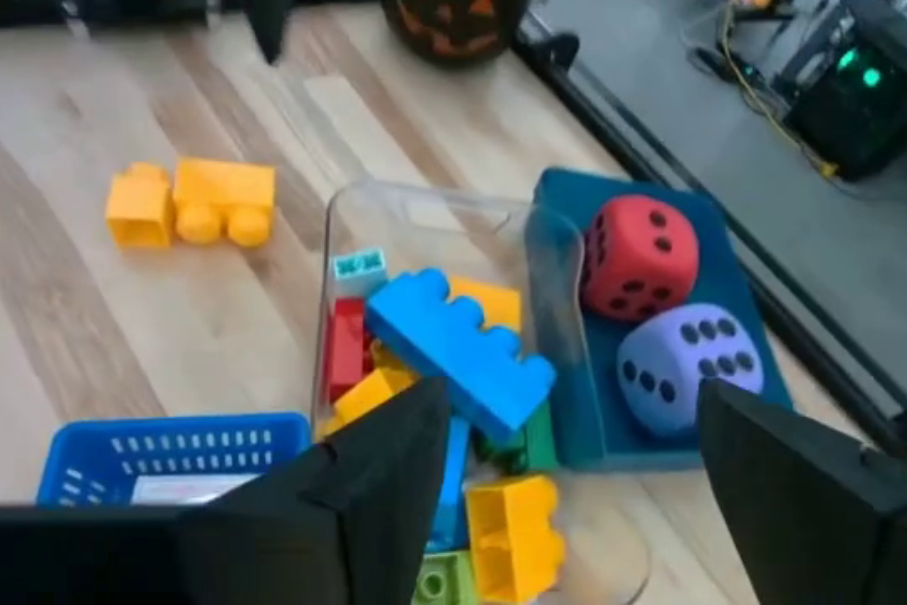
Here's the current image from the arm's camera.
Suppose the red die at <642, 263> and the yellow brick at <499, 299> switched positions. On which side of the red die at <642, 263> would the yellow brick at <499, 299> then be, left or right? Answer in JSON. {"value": "right"}
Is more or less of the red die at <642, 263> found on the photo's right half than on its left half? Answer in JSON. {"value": "more"}
